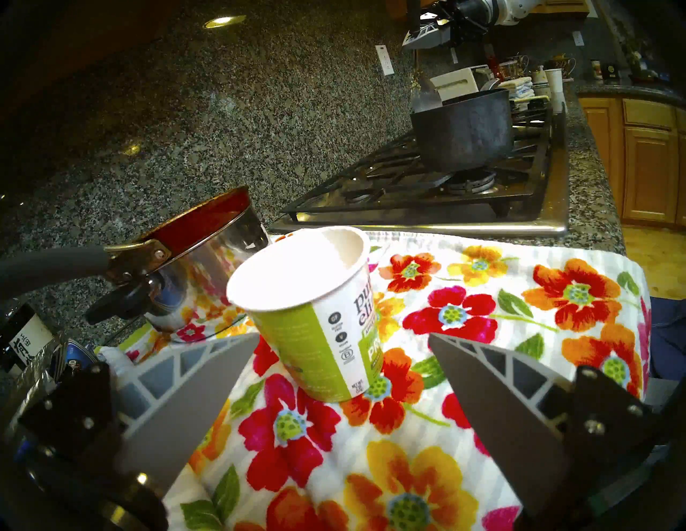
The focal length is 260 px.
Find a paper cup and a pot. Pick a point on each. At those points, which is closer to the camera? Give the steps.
Paper cup: at (327, 353), depth ≈ 13.7 cm
Pot: at (461, 135), depth ≈ 32.8 cm
Comparison: 13.7 < 32.8
Answer: paper cup
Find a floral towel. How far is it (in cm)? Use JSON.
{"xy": [391, 458], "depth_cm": 12.8}
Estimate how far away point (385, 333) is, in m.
0.21
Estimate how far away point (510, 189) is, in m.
0.33
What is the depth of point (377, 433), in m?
0.14
